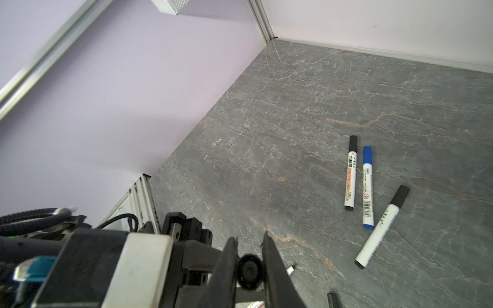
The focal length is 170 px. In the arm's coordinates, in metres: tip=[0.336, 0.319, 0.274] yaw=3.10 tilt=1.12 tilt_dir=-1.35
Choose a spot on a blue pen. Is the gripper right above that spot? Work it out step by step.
Blue pen: pixel (368, 223)
Going straight down, the gripper lands at: (323, 261)
Gap right in the image ≈ 0.079 m
Gap up in the image ≈ 0.044 m
Image right, in the arm's axes = (cos(yaw), sin(yaw)) = (cos(3.10), sin(3.10)) = (-0.999, 0.042)
Image up, in the arm's axes = (-sin(yaw), cos(yaw)) = (-0.042, -0.999)
Move = gap right * image right + gap up * image up = 0.079 * (-0.999, 0.042) + 0.044 * (-0.042, -0.999) = (-0.081, -0.041) m
Goal = tip + move = (0.336, 0.319) + (-0.081, -0.041) = (0.255, 0.278) m
Distance to move = sqrt((-0.081)^2 + (-0.041)^2) = 0.091 m
Lined up (within 0.02 m)? 0.091 >= 0.02, so no
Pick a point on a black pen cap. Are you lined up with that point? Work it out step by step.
Black pen cap: pixel (399, 197)
Going straight down, the gripper lands at: (323, 261)
Gap right in the image ≈ 0.133 m
Gap up in the image ≈ 0.077 m
Image right, in the arm's axes = (cos(yaw), sin(yaw)) = (cos(3.10), sin(3.10)) = (-0.999, 0.042)
Image up, in the arm's axes = (-sin(yaw), cos(yaw)) = (-0.042, -0.999)
Move = gap right * image right + gap up * image up = 0.133 * (-0.999, 0.042) + 0.077 * (-0.042, -0.999) = (-0.136, -0.071) m
Goal = tip + move = (0.336, 0.319) + (-0.136, -0.071) = (0.200, 0.248) m
Distance to move = sqrt((-0.136)^2 + (-0.071)^2) = 0.153 m
Lined up (within 0.02 m)? 0.153 >= 0.02, so no
